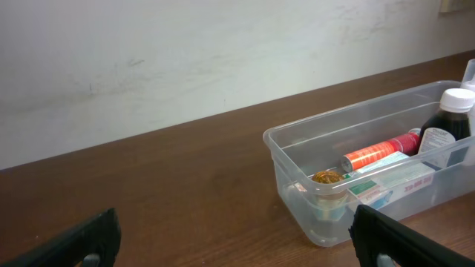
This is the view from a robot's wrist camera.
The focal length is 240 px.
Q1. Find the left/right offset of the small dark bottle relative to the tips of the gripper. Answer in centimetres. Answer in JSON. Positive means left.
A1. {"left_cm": -27.1}

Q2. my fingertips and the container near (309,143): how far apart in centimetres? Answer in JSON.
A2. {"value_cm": 28.3}

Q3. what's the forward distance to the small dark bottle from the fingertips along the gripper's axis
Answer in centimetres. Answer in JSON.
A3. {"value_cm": 21.1}

